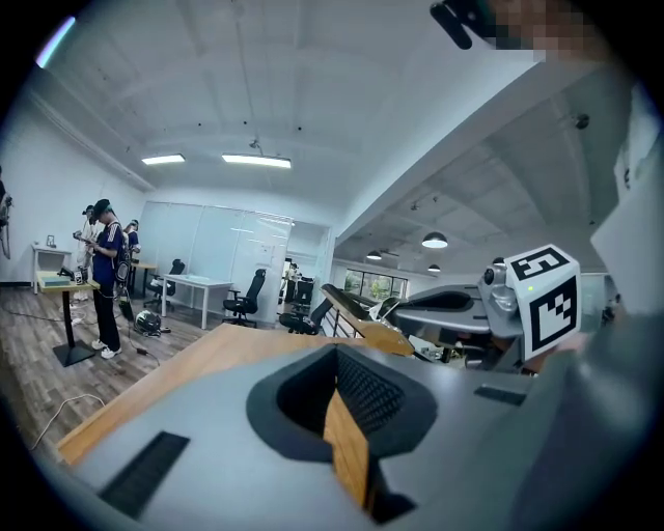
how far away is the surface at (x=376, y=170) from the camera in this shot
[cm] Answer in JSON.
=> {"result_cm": 187.9}
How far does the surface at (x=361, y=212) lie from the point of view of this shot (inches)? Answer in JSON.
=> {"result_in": 87.7}
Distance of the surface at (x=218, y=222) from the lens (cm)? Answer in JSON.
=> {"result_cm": 297.8}
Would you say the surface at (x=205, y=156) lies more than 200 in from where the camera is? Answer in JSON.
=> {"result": false}
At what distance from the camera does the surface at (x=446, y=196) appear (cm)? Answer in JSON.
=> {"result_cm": 260.2}
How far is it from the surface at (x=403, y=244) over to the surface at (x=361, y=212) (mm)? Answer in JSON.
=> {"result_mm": 3494}
